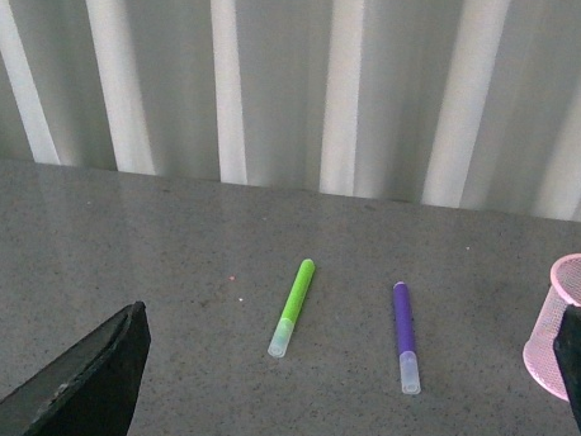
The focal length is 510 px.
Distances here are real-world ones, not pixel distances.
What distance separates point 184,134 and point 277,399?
444mm

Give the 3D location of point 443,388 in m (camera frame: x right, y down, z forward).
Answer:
(0.130, 0.145, 0.427)

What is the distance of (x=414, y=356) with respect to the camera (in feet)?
1.470

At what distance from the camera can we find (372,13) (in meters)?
0.559

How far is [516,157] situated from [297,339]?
41.5 cm

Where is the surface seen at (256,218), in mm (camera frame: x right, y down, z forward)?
(-43, 1, 650)

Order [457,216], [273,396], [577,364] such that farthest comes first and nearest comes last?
[457,216] > [273,396] > [577,364]

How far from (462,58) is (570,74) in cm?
14.2

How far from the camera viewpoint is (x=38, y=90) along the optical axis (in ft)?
2.233

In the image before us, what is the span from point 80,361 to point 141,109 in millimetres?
650

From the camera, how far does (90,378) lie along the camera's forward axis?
0.254 feet

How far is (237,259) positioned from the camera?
0.574 m

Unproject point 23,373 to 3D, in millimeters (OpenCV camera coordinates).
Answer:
(-226, 132, 430)

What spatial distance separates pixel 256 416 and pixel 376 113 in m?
0.393

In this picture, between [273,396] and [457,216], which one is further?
[457,216]

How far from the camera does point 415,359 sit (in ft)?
1.463

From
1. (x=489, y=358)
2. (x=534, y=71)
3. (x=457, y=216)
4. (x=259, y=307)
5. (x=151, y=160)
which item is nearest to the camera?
(x=489, y=358)

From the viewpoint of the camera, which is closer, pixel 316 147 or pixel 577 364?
pixel 577 364

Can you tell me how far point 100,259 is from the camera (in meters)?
0.568

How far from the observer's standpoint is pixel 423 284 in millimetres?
546

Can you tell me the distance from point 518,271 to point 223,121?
411 mm

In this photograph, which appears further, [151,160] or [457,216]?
[151,160]

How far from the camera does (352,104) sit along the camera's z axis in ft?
2.044
